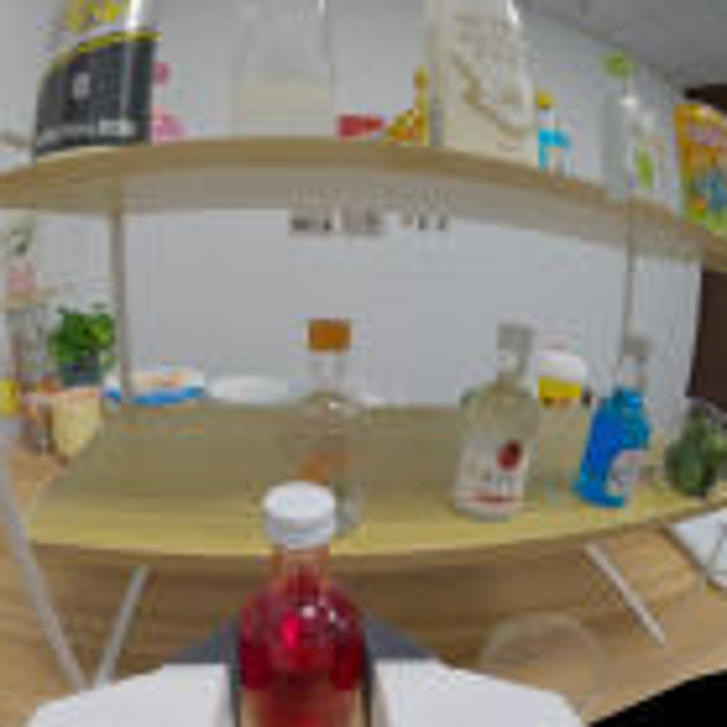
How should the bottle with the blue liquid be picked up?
Grip its body gently and keep it upright
Depth to the small bottle @ (300, 656), please. I need it in cm. Format: JSON
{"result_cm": 9.2}
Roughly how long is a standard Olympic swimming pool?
50 metres
What's the distance to the spot at pixel (515, 159) from the camera position (cm)? Format: JSON
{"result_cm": 17.3}
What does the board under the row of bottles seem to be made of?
Light-coloured wood
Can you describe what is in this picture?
A bottle of red liquid with a white cap is in front of a two-level shelf holding bottles and other items, with a pale wall behind.
What's the front-to-back distance from the can @ (96, 44) to the spot at pixel (18, 253), relative to the camera (cm)? Format: JSON
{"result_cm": 94.9}
Say how far the spot at pixel (18, 253) is from the small bottle @ (300, 656). I need it in cm. Format: JSON
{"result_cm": 148.2}
